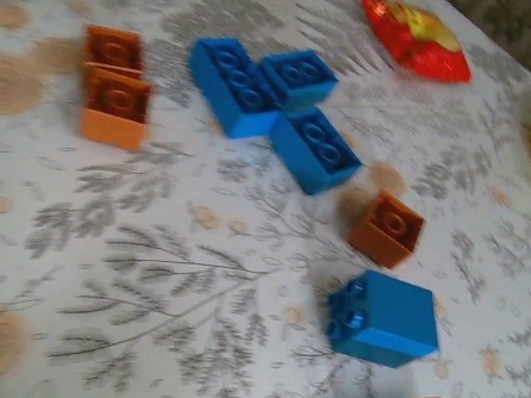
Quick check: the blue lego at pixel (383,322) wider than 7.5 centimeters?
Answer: no
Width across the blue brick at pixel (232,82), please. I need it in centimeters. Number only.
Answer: 3.7
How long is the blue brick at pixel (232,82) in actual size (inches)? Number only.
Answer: 2.7
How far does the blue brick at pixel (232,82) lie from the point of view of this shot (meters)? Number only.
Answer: 0.274
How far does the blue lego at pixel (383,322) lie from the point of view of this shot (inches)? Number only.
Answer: 8.2
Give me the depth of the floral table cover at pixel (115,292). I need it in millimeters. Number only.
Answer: 208
